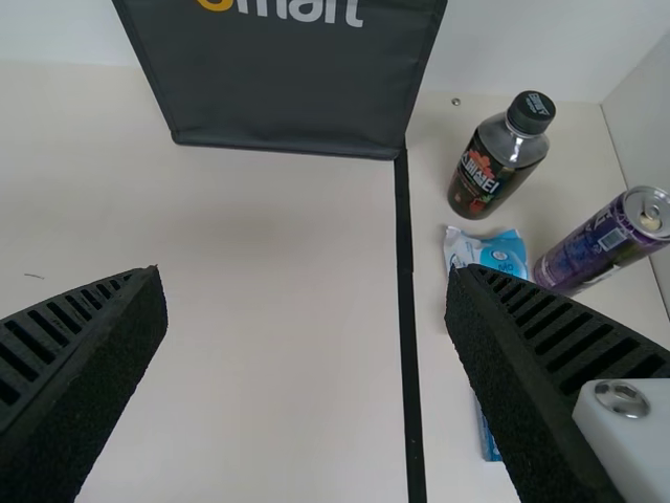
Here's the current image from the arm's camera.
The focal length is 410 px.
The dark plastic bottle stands 16.0 cm high.
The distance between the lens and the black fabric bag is 42.9 cm.
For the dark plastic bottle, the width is 7.1 cm.
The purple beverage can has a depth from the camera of 35.1 cm.
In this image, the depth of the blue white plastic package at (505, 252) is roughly 43.2 cm.
